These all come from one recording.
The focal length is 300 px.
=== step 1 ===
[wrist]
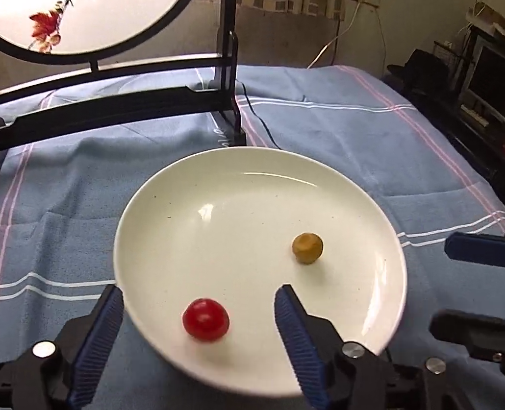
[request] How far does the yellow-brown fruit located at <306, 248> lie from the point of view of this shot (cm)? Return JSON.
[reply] {"result_cm": 25.6}
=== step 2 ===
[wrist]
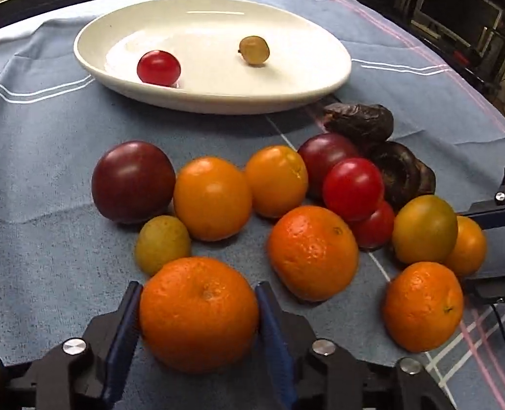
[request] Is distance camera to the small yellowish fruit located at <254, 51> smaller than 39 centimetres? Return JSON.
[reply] {"result": true}
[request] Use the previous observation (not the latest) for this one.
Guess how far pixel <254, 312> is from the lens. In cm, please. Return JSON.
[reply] {"result_cm": 22.6}
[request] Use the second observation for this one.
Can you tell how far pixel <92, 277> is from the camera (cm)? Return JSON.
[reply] {"result_cm": 12.2}
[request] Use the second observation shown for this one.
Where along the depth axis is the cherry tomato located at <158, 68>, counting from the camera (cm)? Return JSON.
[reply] {"result_cm": 18.9}
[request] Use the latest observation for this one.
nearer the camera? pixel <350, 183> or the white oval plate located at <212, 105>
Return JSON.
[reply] {"result": "pixel <350, 183>"}
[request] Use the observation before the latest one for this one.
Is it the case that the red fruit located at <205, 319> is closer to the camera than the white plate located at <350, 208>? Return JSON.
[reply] {"result": true}
